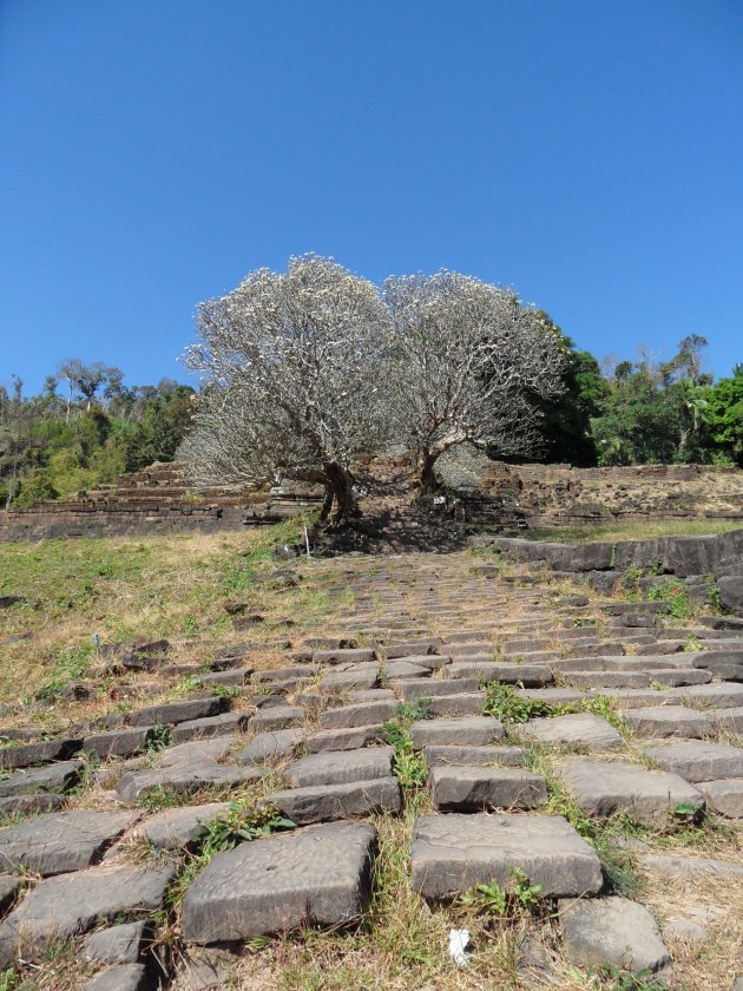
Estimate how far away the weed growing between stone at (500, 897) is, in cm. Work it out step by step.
Edges: (473, 915), (541, 887)
Real span ≈ 22.1 cm
Span in the image = sqrt((541 - 473)^2 + (915 - 887)^2) = 74 px
Focal length ≈ 600 px
Distance from the camera = focal length * real span / span in the image = 600 * 22.1 / 74 = 179.2 cm
